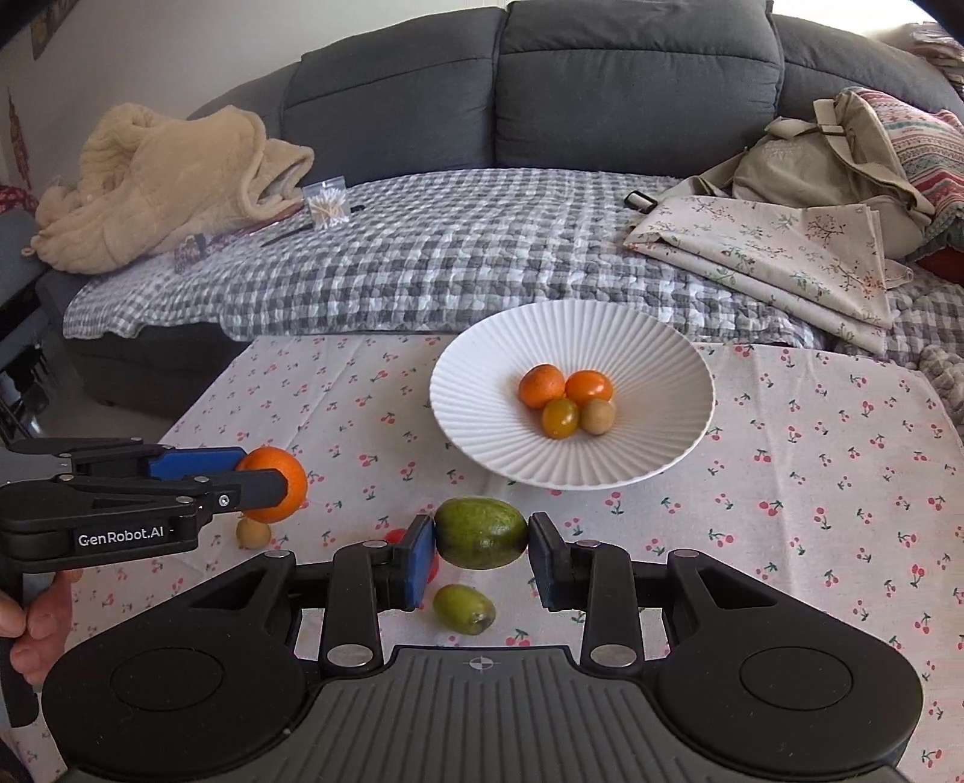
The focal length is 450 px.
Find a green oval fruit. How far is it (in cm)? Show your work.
Location: (480, 533)
Edges: (480, 497), (480, 569)
Size in pixels = 569 - 497 = 72 px
Actual size ≈ 2.3 cm
Depth = focal length · actual size / size in pixels = 450 · 2.3 / 72 = 14.4 cm
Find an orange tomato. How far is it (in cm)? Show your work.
Location: (543, 384)
Edges: (519, 399), (561, 373)
Size in pixels = √((561 - 519)² + (399 - 373)²) = 49 px
Actual size ≈ 3.8 cm
Depth = focal length · actual size / size in pixels = 450 · 3.8 / 49 = 34.9 cm
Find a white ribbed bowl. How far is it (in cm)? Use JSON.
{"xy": [661, 379], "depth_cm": 33.9}
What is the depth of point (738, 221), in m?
0.47
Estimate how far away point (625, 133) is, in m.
0.68
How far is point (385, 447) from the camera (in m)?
0.36
